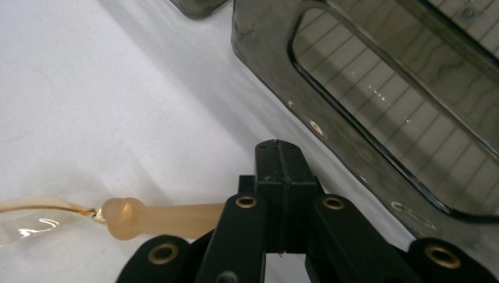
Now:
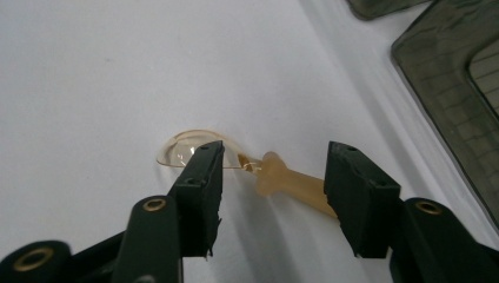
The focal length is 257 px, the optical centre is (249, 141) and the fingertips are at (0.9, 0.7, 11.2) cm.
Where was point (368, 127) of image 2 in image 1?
[233, 149]
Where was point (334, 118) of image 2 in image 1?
[190, 153]
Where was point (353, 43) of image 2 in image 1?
[193, 50]
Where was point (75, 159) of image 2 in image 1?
out of view
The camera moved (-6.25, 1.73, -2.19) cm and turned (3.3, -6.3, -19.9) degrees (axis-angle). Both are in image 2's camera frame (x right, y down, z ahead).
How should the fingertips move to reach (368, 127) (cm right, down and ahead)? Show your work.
Same point in image 1: (233, 149)
Lens distortion: small
With the camera's turn undone = (233, 149) rotated by (-3.3, 6.3, 19.9) degrees = (256, 162)
Parallax in x = 256 − 368 = -112 px
Pixels from centre = 256 − 249 = 7 px
Depth = (focal length × move right − pixels from centre × move ahead) ÷ parallax = (257 × (-6.25) − 7 × (-2.19)) ÷ (-112) = (-1606.25 − (-15.33)) ÷ (-112) = -1590.92 ÷ (-112) = 14.2 cm
Right of the camera = (x − centre x) × depth ÷ focal length = (368 − 249) × 14.2 ÷ 257 = 6.6 cm
Down from the camera = (y − centre y) × depth ÷ focal length = (127 − 141) × 14.2 ÷ 257 = -0.8 cm
From the fingertips = (right, down, depth) − fingertips = (6.6, -0.8, 14.2) − (0.9, 0.7, 11.2) = (5.7, -1.5, 3.0) cm
Is that point where the fingertips would close? no
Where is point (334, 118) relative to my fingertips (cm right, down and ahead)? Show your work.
Same point in image 1: (190, 153)
Lens distortion: small
With the camera's turn undone = (190, 153) rotated by (-3.3, 6.3, 19.9) degrees = (215, 152)
Parallax in x = 215 − 334 = -119 px
Pixels from centre = 215 − 249 = -34 px
Depth = (focal length × move right − pixels from centre × move ahead) ÷ parallax = (257 × (-6.25) − (-34) × (-2.19)) ÷ (-119) = (-1606.25 − 74.46) ÷ (-119) = -1680.71 ÷ (-119) = 14.1 cm
Right of the camera = (x − centre x) × depth ÷ focal length = (334 − 249) × 14.1 ÷ 257 = 4.7 cm
Down from the camera = (y − centre y) × depth ÷ focal length = (118 − 141) × 14.1 ÷ 257 = -1.3 cm
From the fingertips = (right, down, depth) − fingertips = (4.7, -1.3, 14.1) − (0.9, 0.7, 11.2) = (3.8, -2.0, 2.9) cm
Is that point where the fingertips would close? no
